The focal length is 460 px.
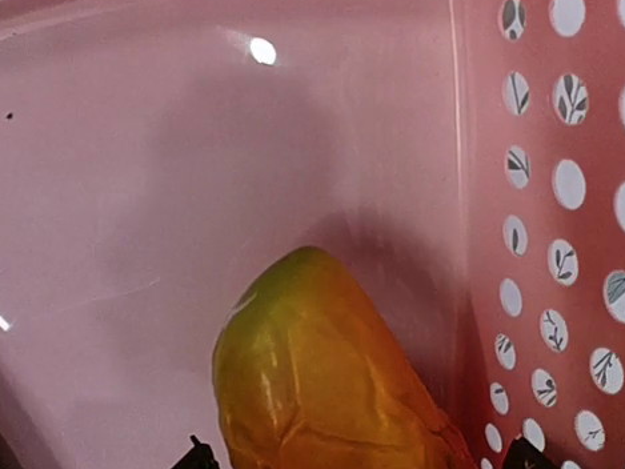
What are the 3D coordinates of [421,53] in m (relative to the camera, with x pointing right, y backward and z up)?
(0.023, -0.092, 0.040)

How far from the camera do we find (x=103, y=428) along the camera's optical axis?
0.109 meters

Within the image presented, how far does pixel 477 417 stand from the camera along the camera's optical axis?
11.6 centimetres

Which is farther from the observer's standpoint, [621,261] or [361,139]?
[361,139]

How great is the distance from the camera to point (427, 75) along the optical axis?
0.307ft

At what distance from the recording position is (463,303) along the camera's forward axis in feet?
0.369

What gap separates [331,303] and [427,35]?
0.061m

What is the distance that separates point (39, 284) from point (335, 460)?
76 mm

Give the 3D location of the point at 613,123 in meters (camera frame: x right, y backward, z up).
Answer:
(0.045, -0.057, 0.017)

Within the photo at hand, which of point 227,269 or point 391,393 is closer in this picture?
point 391,393

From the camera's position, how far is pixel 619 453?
6.3 centimetres

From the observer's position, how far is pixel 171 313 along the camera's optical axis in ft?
0.334

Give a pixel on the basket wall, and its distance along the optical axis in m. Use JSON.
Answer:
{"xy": [619, 183], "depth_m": 0.058}

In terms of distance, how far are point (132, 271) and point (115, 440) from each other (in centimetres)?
5.3

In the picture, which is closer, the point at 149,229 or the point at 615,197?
the point at 615,197

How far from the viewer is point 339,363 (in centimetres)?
7.5

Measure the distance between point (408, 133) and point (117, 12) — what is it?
6.8cm

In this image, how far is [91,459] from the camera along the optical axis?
11.2cm
